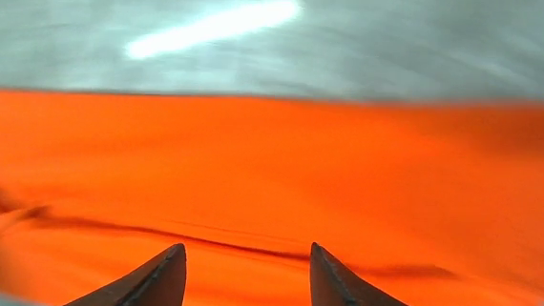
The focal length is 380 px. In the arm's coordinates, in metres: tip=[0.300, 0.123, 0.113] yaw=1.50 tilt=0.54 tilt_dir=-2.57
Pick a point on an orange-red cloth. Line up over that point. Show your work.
Orange-red cloth: at (73, 186)
Going straight down, the gripper lands at: (308, 170)
Error right in the image ≈ -0.192 m
Error up in the image ≈ -0.034 m
Image right, in the arm's axes = (cos(yaw), sin(yaw)) = (cos(1.50), sin(1.50)) = (0.071, 0.997)
Image up, in the arm's axes = (-sin(yaw), cos(yaw)) = (-0.997, 0.071)
Move = error right × image right + error up × image up = -0.192 × (0.071, 0.997) + (-0.034) × (-0.997, 0.071) = (0.020, -0.194) m
Goal = tip + move = (0.300, 0.123) + (0.020, -0.194) = (0.320, -0.071) m
Distance to move = √(0.020² + (-0.194)²) = 0.195 m
Already lined up (within 0.02 m)? 0.195 ≥ 0.02, so no
